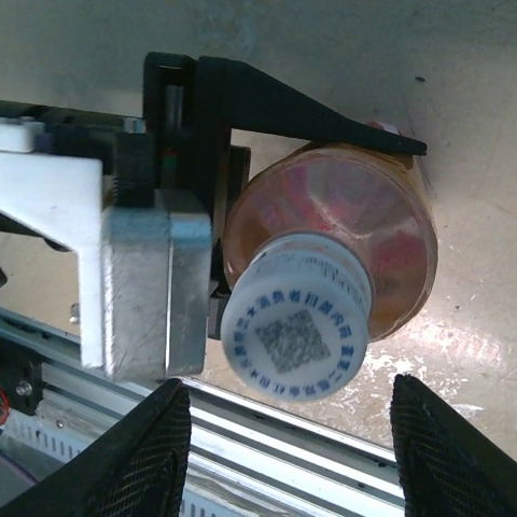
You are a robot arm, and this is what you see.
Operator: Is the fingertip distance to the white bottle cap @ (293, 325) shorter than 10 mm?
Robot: no
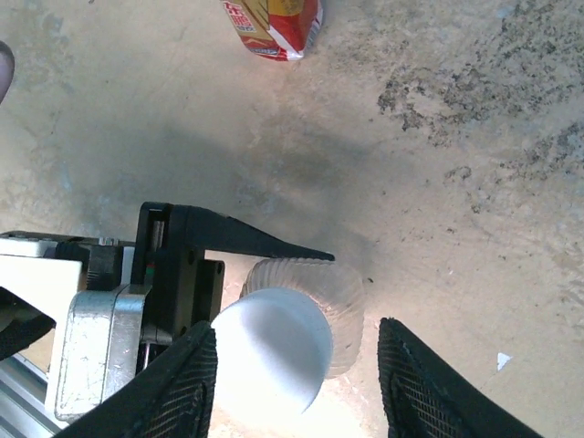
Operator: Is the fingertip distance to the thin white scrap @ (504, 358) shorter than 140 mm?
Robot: no
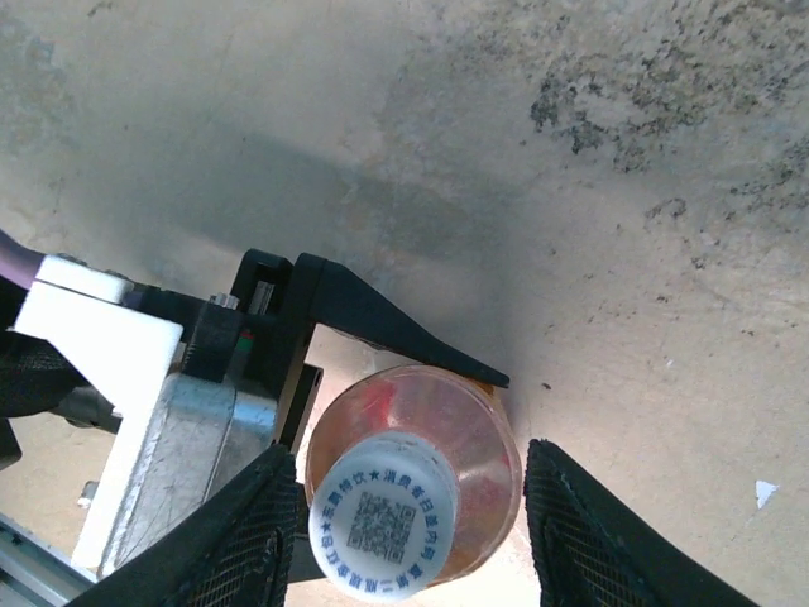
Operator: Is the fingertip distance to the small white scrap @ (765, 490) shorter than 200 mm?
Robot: no
